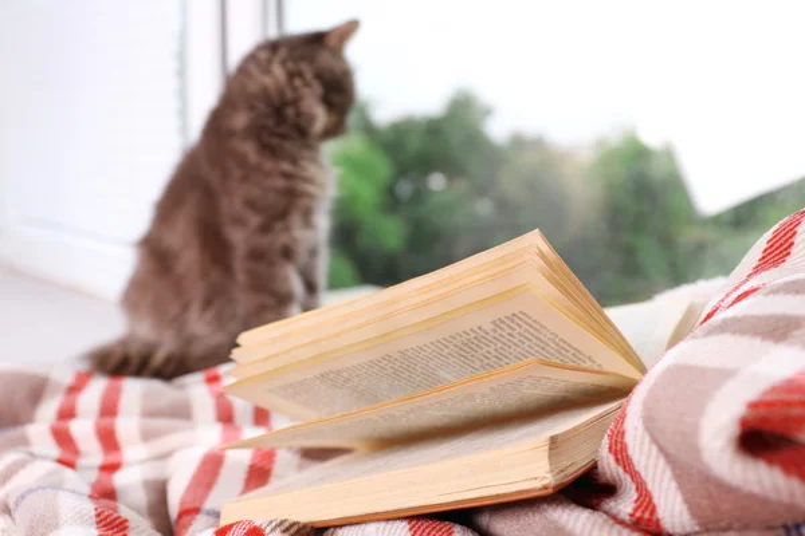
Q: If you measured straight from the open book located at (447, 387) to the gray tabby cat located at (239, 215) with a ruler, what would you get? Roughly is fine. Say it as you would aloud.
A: seventeen inches
